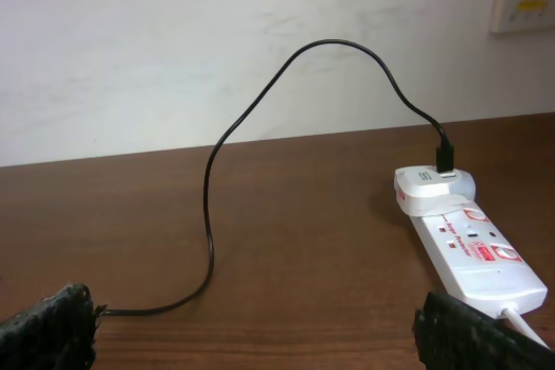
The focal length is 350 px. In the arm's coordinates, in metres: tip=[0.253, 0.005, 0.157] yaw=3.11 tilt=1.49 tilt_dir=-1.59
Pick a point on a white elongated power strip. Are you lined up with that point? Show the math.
White elongated power strip: pixel (469, 248)
Where the gripper would land if it went straight down: below the image
Offset right in the image ≈ 0.163 m
Offset up in the image ≈ 0.166 m
Image right, in the arm's axes = (cos(yaw), sin(yaw)) = (cos(3.11), sin(3.11)) = (-1.000, 0.032)
Image up, in the arm's axes = (-sin(yaw), cos(yaw)) = (-0.032, -1.000)
Move = offset right · image right + offset up · image up = 0.163 · (-1.000, 0.032) + 0.166 · (-0.032, -1.000) = (-0.168, -0.161) m
New position = tip + move = (0.253, 0.005) + (-0.168, -0.161) = (0.085, -0.156) m
Distance to move = √((-0.168)² + (-0.161)²) = 0.233 m
Lined up (within 0.02 m)? 0.233 ≥ 0.02, so no
